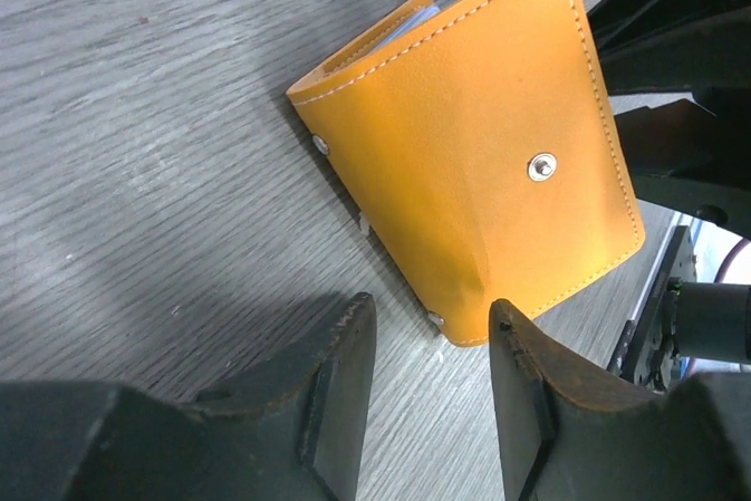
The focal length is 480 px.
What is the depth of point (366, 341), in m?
0.13
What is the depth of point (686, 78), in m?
0.13
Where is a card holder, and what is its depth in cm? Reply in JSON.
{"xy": [456, 114], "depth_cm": 12.2}
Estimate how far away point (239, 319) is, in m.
0.12
